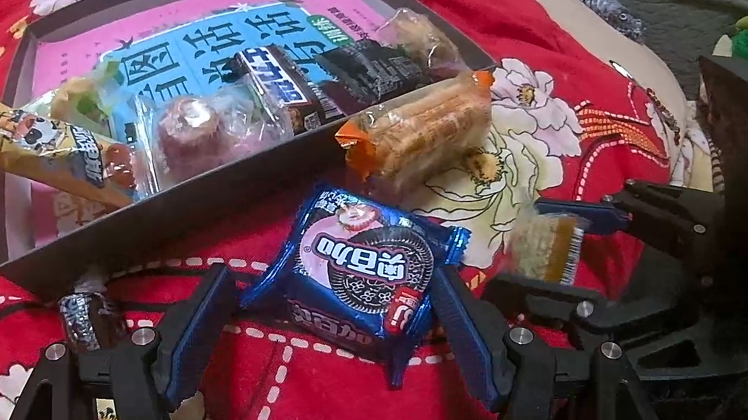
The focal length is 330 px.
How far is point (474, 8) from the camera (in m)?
0.312
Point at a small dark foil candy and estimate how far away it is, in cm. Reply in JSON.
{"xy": [83, 316], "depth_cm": 8.8}
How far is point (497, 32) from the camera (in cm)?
31.6
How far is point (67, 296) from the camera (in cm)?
9.1
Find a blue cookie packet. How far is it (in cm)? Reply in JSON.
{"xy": [361, 278], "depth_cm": 11.7}
